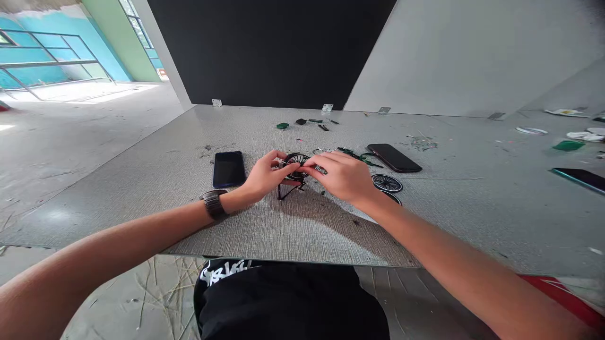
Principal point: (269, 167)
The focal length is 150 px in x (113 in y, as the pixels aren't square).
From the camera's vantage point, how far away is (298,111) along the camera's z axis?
0.743 m

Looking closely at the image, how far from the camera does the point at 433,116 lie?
2.448 ft

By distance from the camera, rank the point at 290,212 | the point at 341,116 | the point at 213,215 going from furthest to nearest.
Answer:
the point at 341,116, the point at 290,212, the point at 213,215

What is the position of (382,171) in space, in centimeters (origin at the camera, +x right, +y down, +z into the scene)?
(29.3, 1.5, 38.1)

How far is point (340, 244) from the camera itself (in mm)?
237

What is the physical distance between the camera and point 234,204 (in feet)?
0.765

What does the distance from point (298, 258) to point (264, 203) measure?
0.413ft

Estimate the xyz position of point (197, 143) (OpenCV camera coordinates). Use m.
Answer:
(-0.234, -0.103, 0.472)

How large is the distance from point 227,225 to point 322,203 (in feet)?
0.625

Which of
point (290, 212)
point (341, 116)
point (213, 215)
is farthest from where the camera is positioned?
point (341, 116)

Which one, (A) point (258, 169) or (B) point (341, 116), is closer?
(A) point (258, 169)

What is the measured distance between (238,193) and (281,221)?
0.107 m

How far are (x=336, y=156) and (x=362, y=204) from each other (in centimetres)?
10.6

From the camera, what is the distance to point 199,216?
21.9cm

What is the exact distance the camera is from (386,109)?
74.7 centimetres

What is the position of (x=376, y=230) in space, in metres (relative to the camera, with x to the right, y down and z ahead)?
(0.187, 0.147, 0.257)

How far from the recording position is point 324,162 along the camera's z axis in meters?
0.234

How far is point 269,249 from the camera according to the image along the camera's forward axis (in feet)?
0.748

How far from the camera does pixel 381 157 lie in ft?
1.388

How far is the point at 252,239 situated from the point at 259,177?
0.134m

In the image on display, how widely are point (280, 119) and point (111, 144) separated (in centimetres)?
207.4

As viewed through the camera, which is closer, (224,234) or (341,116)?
(224,234)
